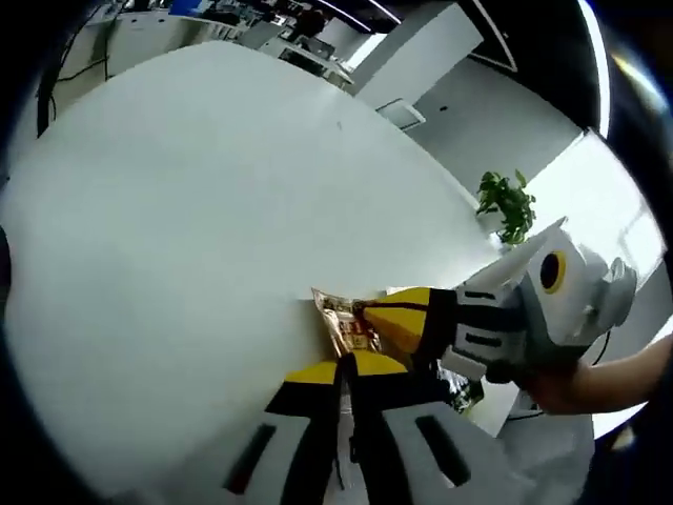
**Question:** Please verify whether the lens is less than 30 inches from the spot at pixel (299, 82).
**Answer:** Yes.

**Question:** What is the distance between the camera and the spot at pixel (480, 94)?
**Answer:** Approximately 84.0 inches.

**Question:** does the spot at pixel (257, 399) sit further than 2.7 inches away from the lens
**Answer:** Yes.

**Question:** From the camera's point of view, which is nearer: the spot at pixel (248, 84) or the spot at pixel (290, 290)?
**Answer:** The spot at pixel (290, 290) is closest.

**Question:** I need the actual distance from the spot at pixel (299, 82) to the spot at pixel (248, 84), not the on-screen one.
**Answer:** My estimate is 10.5 inches.

